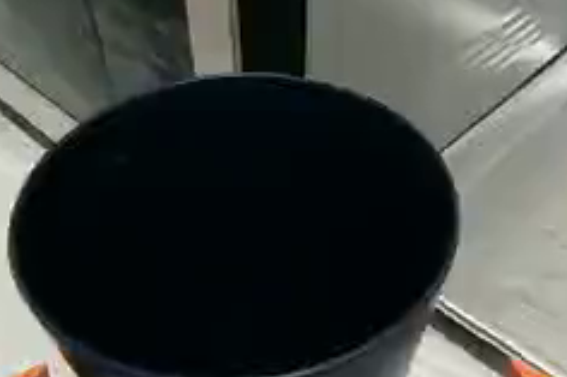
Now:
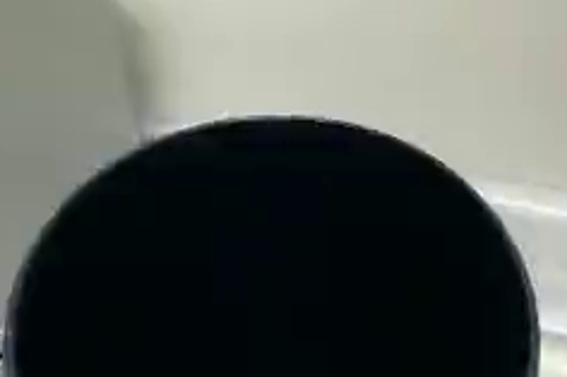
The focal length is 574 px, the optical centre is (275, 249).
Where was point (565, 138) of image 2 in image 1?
out of view
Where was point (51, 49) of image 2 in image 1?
out of view
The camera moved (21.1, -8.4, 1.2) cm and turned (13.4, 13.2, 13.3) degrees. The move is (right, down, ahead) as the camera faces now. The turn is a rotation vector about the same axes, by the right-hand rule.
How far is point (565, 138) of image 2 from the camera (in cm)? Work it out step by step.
In image 1: out of view, so can't triangulate
Depth by eye ≈ 37.7 cm
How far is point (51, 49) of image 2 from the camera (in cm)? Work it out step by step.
In image 1: out of view, so can't triangulate
Depth by eye ≈ 35.4 cm
